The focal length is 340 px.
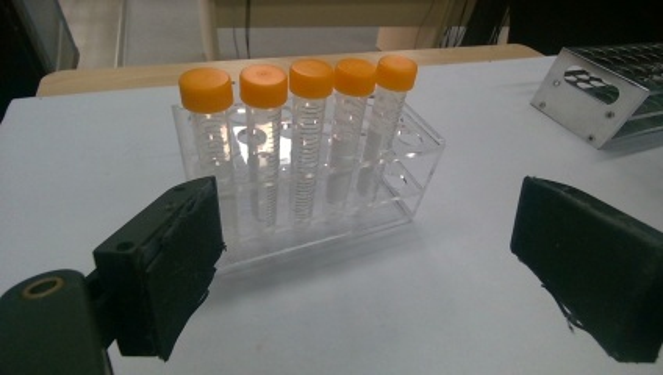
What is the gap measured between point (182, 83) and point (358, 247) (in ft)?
0.50

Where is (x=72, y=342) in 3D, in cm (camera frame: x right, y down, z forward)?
(-3.6, 2.2, 4.7)

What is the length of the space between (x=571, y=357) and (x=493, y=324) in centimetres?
4.5

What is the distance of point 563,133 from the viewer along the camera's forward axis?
393 mm

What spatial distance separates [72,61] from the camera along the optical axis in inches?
58.67

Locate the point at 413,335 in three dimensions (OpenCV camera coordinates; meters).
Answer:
(0.048, 0.085, 0.195)

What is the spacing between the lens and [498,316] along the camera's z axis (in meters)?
0.21

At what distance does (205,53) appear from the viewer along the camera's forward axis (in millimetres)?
1916

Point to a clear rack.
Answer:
(391, 199)

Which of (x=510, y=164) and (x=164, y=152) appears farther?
(x=510, y=164)

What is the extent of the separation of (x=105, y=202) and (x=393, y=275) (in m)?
0.21

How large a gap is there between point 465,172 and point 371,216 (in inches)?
4.62

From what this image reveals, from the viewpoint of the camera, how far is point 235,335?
0.601 feet

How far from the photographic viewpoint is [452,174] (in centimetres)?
31.2

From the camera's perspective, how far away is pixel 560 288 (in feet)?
0.27

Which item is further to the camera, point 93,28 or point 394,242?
point 93,28

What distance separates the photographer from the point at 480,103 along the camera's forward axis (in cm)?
42.2
